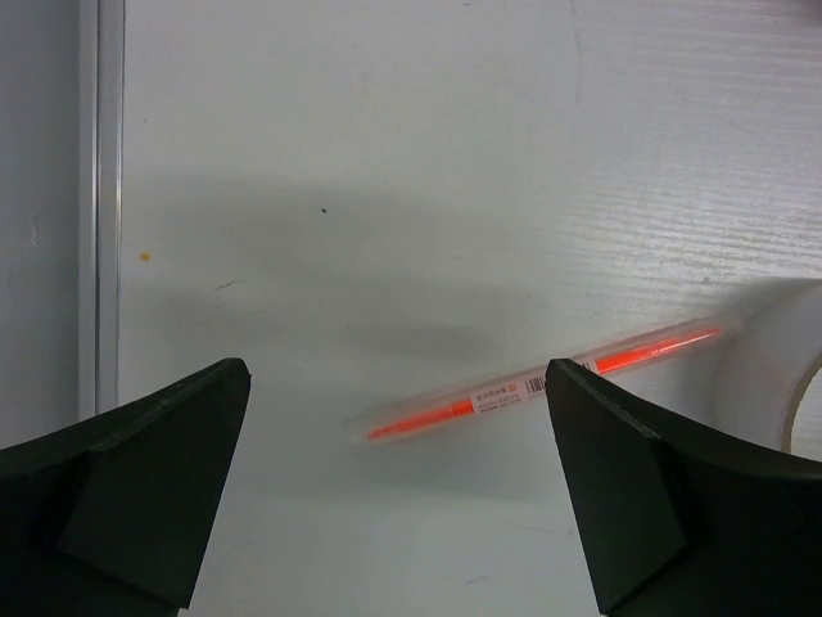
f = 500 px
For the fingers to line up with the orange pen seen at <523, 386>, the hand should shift 0.048 meters to the right.
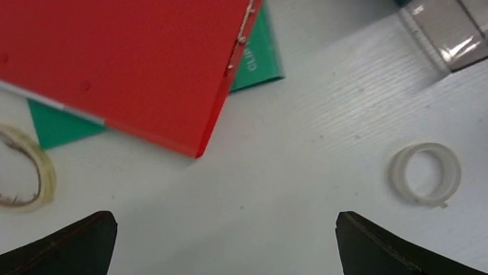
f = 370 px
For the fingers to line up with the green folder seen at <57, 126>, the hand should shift 0.165 meters to the left.
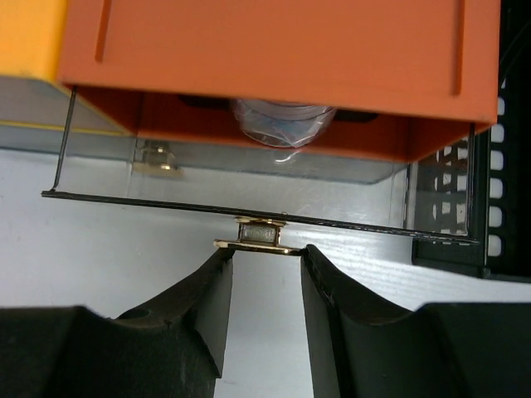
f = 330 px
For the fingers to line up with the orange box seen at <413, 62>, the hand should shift 0.055 meters to the right.
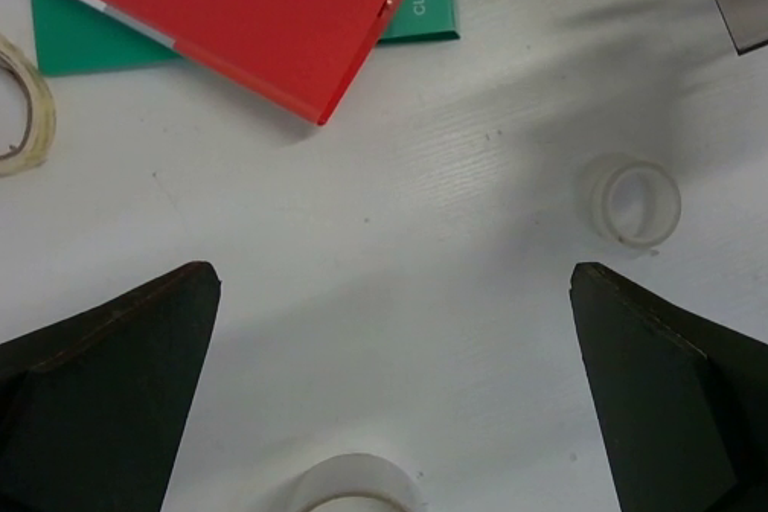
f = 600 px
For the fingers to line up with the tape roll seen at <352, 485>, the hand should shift 0.027 meters to the left.
